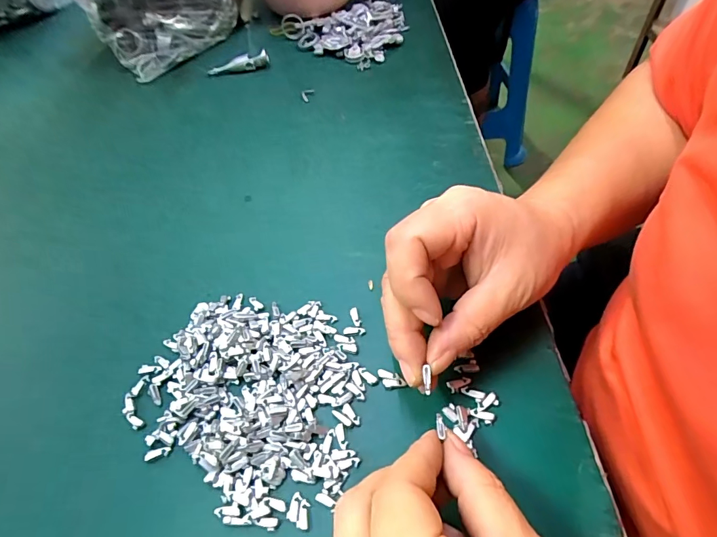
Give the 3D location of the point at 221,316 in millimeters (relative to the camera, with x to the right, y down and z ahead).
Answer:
(-84, 30, 266)

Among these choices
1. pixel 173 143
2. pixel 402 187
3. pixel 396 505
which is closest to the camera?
pixel 396 505

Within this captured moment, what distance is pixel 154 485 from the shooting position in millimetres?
215

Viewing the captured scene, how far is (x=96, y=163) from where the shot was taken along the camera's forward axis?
376mm

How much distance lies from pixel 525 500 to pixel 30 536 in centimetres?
23.5

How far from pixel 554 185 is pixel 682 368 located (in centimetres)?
11.9

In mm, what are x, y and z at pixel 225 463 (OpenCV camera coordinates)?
(-66, 96, 213)

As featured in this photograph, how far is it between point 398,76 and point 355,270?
0.234m

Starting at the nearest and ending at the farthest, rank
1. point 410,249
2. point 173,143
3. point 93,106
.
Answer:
point 410,249 → point 173,143 → point 93,106

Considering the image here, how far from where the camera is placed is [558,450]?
21.1cm

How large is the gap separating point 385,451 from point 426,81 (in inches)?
13.23

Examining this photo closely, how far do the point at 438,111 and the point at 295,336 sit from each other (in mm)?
244

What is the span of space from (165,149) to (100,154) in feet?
0.190

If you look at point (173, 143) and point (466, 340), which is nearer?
point (466, 340)

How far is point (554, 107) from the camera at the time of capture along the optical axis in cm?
150.9

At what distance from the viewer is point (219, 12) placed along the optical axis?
0.475m

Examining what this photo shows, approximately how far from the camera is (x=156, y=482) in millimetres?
216

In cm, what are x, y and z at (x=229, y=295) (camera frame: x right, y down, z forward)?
(-8.4, 1.8, 28.1)

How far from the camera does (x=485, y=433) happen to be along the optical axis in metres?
0.217

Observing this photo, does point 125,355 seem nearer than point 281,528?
No

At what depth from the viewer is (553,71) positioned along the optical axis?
5.054 ft

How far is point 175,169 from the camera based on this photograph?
1.199ft

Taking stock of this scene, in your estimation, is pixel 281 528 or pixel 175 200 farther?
pixel 175 200
